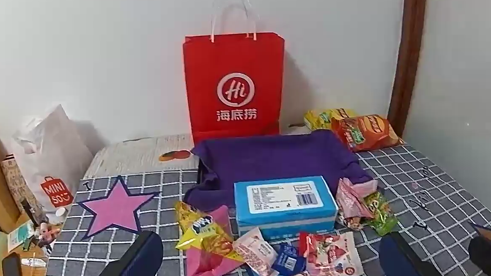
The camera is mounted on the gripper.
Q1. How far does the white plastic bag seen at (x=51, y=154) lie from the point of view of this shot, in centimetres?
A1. 47.7 cm

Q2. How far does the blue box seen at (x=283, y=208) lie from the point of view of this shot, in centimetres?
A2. 39.1 cm

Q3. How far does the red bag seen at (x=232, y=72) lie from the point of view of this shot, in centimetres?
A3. 55.5 cm

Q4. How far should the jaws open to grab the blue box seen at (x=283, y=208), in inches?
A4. 3.9 in

